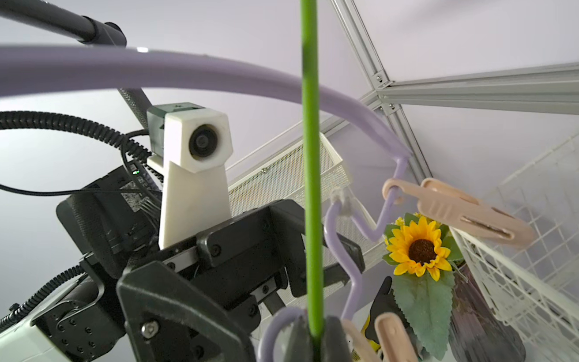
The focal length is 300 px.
- the spot at pixel (107, 219) distance from lens: 236 mm
- est. distance the spot at pixel (356, 74) to the spot at pixel (468, 301): 448 mm
- measured distance the spot at pixel (115, 193) to the spot at pixel (398, 33): 455 mm
- farther from lens, the spot at pixel (206, 329) or the spot at pixel (115, 193): the spot at pixel (115, 193)
- the spot at pixel (468, 301) range from camera: 405 mm
- depth at the spot at pixel (219, 146): 188 mm
- z offset the spot at pixel (356, 74) from the spot at pixel (398, 33): 161 mm
- straight-line distance the spot at pixel (107, 219) to the spot at pixel (219, 146): 114 mm
